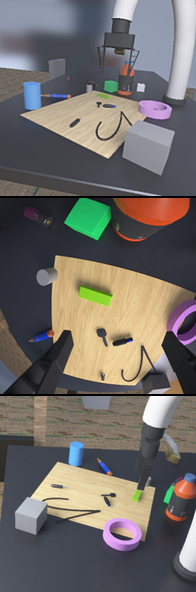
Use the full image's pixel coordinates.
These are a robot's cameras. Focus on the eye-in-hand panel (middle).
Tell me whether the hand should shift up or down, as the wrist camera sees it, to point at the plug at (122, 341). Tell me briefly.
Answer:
Down, in the image.
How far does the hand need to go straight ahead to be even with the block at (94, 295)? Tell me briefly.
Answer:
Looks like 8.4 centimeters.
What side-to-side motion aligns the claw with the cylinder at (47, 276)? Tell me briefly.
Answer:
About 10.7 centimeters to the left.
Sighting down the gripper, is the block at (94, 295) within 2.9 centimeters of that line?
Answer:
Nope
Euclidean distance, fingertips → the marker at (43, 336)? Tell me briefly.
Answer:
20.2 centimeters, roughly.
